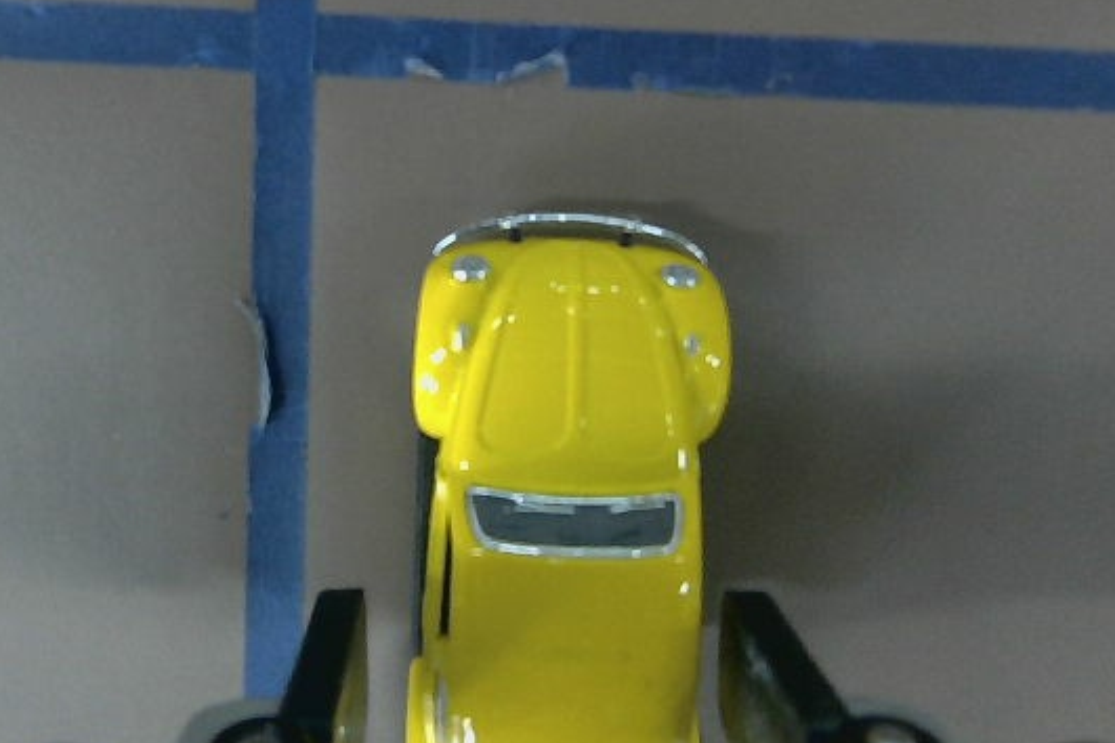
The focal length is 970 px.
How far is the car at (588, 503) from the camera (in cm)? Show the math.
Physical size ≈ 4.1 cm
Opposite edges: (425, 501), (700, 506)
Apparent size = √((700 - 425)² + (506 - 501)²) = 275 px
Depth = focal length × physical size / apparent size = 970 × 4.1 / 275 = 14.5 cm
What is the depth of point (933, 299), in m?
0.170
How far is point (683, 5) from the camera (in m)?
0.165
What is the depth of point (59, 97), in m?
0.165
